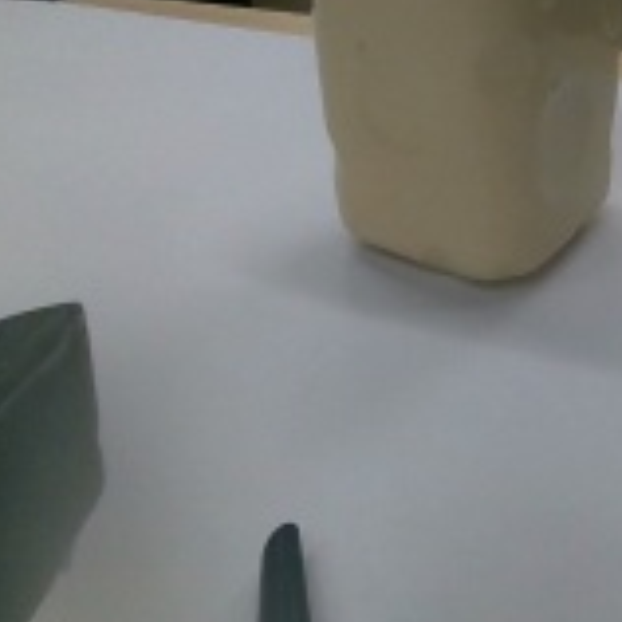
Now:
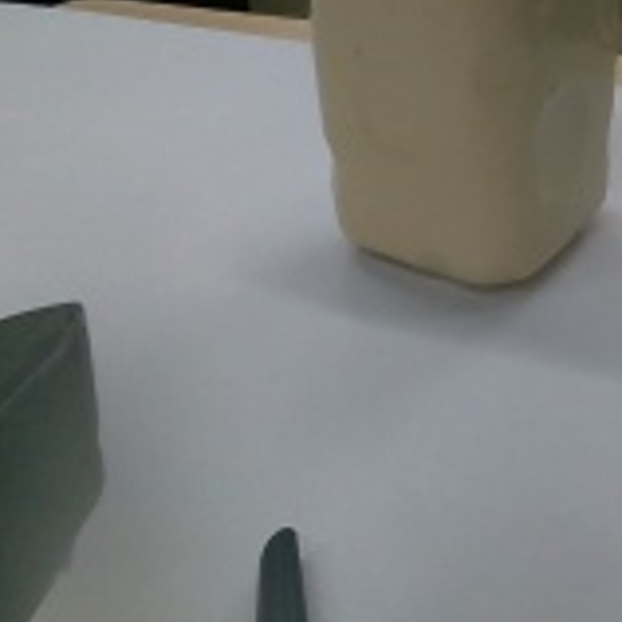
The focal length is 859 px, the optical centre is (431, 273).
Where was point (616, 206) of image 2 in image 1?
[619, 202]
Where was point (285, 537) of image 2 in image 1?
[287, 533]
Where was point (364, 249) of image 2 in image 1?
[366, 245]
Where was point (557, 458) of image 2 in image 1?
[559, 455]
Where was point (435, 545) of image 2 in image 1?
[436, 542]
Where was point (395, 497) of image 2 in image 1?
[397, 494]
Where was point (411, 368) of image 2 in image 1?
[413, 364]
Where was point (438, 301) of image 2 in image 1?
[441, 297]
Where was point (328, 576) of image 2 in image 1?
[330, 573]
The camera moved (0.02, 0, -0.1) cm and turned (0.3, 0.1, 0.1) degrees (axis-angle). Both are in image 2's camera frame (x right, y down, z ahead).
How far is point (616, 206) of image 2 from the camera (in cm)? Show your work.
Same point in image 1: (619, 202)
Lens distortion: small
Without the rotation = (619, 202) rotated by (-0.3, -0.1, -0.1) degrees = (617, 206)
Shift in x = 617 - 616 = 1 px, too small to triangulate
Depth ~ 33.0 cm
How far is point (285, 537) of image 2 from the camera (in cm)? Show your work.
Same point in image 1: (287, 533)
Lens distortion: small
Without the rotation = (287, 533) rotated by (-0.3, -0.1, -0.1) degrees = (286, 538)
Shift in x = 286 - 285 = 1 px, too small to triangulate
Depth ~ 19.5 cm
